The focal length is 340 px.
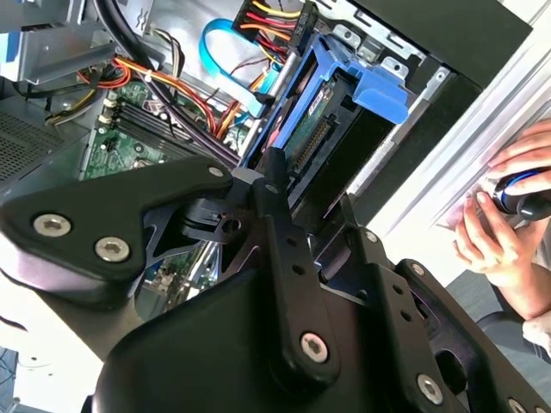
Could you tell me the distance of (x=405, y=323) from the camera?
0.272 feet

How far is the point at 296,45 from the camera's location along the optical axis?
179 millimetres

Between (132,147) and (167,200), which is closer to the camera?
(167,200)

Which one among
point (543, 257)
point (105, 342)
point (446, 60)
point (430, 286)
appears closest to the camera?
point (105, 342)

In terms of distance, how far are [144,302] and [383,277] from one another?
40.7 centimetres

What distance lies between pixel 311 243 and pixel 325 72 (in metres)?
0.07

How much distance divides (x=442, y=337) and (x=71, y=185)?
10.8 cm

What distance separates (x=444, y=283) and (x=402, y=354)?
487mm

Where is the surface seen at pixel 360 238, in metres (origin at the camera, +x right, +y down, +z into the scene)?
(0.030, 0.012, 0.121)

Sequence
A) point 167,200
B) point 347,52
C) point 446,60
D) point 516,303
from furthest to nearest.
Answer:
point 516,303, point 446,60, point 347,52, point 167,200

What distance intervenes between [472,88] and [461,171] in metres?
0.24

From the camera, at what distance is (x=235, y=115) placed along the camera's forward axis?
0.31m

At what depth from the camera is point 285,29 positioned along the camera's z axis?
18.5 centimetres

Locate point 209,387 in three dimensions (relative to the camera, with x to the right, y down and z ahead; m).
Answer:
(-0.011, 0.031, 0.057)

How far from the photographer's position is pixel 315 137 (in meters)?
0.13

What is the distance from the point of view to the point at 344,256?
0.408ft

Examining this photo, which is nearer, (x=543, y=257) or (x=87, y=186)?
(x=87, y=186)

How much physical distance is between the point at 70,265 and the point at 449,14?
7.94 inches

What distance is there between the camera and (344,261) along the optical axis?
0.12 meters

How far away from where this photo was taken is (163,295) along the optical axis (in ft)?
1.50

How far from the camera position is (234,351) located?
64mm

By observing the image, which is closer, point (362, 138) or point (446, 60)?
point (362, 138)

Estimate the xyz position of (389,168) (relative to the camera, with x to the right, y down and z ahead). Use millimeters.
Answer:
(75, -24, 221)
